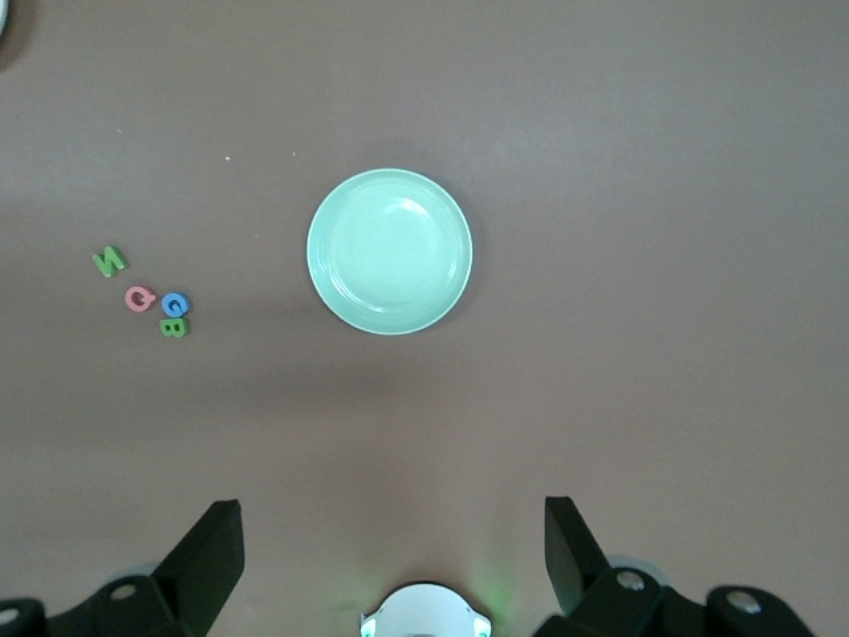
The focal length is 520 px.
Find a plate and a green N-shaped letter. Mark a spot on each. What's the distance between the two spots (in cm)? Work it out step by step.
Plate: pixel (390, 238), depth ≈ 63.1 cm
Green N-shaped letter: pixel (110, 262), depth ≈ 64.6 cm
Gap in the image plane ≈ 35.8 cm
Depth gap = 64.6 − 63.1 = 1.5 cm
Distance = √(gap in the image plane² + depth gap²) = √(35.8² + 1.5²) = 35.8 cm
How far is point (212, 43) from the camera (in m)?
0.59
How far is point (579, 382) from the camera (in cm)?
66.6
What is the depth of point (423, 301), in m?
0.64
